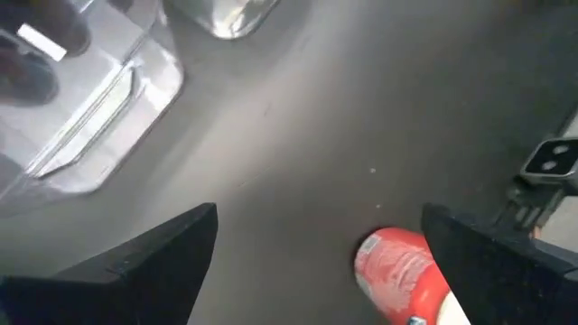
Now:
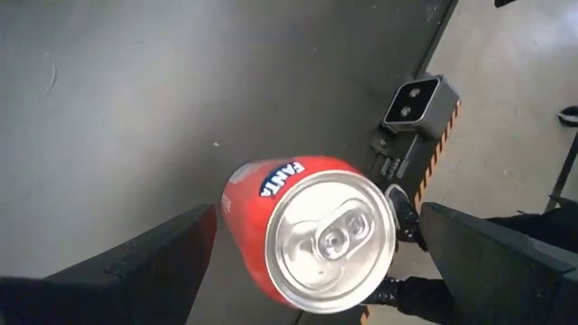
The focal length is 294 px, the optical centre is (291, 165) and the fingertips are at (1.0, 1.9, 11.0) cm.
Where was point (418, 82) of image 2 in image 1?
[566, 140]
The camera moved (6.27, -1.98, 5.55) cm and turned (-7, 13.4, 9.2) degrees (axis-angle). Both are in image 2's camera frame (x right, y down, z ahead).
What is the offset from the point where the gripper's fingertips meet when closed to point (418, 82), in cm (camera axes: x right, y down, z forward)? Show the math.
Same point in image 1: (566, 140)
Lens distortion: small
With the camera's turn undone = (566, 140) rotated by (7, -13.4, -9.2) degrees = (455, 77)
Disparity in x = 455 - 418 = 37 px
Pixels from centre = 455 - 291 = 164 px
Depth = (focal length × move right - pixels from centre × move ahead) / disparity = (294 × 6.27 - 164 × 5.55) / 37 = (1843.38 - 910.2) / 37 = 933.18 / 37 = 25.2 cm
Right of the camera ≈ 11.0 cm
Down from the camera ≈ -7.1 cm
Offset = (right, down, depth) - fingertips = (11.0, -7.1, 25.2) - (1.0, 1.9, 11.0) = (10.0, -9.0, 14.2) cm
Would the fingertips close on that exact spot? no
